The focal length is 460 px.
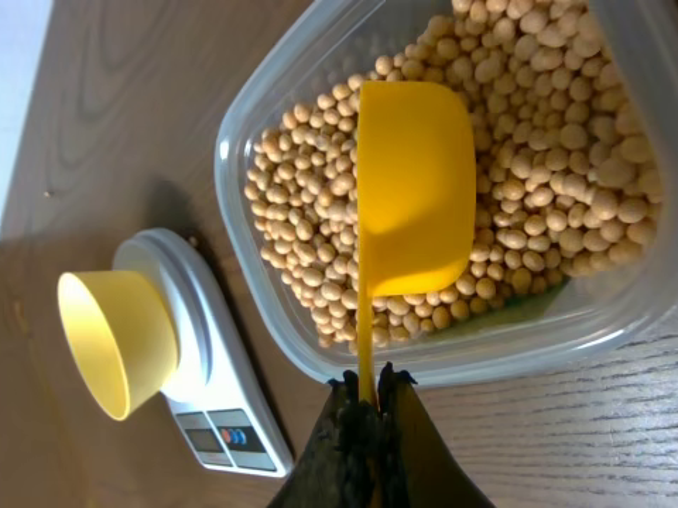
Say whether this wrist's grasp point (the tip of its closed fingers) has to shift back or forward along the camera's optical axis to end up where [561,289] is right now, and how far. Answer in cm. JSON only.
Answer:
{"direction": "forward", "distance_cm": 3.5}

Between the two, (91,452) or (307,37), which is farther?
(91,452)

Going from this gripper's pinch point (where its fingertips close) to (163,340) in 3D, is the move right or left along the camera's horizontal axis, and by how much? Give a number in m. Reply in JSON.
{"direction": "left", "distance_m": 0.132}

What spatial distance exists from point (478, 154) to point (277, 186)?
0.257 feet

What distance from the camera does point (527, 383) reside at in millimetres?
197

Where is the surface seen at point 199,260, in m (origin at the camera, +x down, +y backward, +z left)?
(0.005, -0.355, 0.106)

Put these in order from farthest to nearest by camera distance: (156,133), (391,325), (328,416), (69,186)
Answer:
1. (69,186)
2. (156,133)
3. (391,325)
4. (328,416)

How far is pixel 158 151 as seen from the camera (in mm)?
381

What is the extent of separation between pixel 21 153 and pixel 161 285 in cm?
48.7

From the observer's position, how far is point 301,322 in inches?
7.31

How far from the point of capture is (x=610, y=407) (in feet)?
0.573

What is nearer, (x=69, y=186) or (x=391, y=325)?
(x=391, y=325)

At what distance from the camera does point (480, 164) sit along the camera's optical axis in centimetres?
14.1

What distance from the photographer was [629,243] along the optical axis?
0.368 ft

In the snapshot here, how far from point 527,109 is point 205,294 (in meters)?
0.271

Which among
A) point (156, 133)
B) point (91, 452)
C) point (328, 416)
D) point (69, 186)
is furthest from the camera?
point (91, 452)

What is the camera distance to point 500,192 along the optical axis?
0.138 m

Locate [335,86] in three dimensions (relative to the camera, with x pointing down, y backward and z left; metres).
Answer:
(-0.059, -0.162, 0.001)

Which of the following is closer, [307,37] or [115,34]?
[307,37]

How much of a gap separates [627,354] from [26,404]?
111.6cm

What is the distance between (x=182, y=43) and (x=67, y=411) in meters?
0.869

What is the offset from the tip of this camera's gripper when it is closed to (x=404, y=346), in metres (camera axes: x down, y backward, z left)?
(-0.002, -0.063, -0.019)

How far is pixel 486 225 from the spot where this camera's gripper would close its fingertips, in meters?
0.077

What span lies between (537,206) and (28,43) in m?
0.570

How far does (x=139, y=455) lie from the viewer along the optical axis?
64.3cm

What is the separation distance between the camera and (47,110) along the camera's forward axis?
54.6 centimetres

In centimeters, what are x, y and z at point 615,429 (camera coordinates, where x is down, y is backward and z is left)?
(7.0, -17.6, -10.9)
